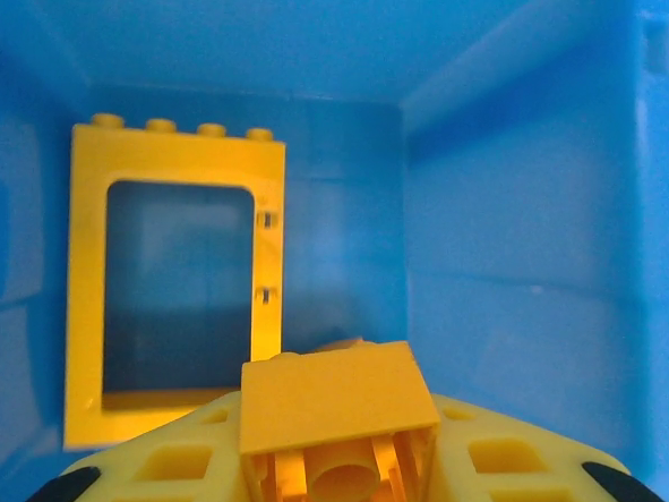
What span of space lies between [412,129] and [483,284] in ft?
0.24

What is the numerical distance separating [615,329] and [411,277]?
0.10 metres

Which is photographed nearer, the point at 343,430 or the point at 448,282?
the point at 343,430

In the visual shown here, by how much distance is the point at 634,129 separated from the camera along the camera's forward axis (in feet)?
0.30

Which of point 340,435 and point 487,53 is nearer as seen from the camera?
point 340,435

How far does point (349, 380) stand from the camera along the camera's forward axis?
75mm

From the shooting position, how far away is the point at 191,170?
13.9 centimetres

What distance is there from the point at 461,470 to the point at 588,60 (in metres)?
0.09

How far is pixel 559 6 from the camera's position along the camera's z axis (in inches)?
4.19

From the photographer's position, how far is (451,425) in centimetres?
7.5

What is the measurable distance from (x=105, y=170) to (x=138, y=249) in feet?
0.12

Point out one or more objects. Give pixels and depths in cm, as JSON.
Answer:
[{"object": "blue container", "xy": [525, 248], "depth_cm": 12.4}, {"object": "orange lego brick", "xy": [333, 399], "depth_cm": 7.1}]

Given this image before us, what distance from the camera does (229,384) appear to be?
169 mm

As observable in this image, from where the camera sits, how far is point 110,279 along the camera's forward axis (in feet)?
0.51

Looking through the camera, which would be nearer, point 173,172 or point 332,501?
point 332,501

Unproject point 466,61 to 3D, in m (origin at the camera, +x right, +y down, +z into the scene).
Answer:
(0.042, -0.060, 0.139)

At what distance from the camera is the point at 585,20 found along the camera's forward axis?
10.1cm

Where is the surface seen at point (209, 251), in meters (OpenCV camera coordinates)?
(-0.046, 0.000, 0.165)
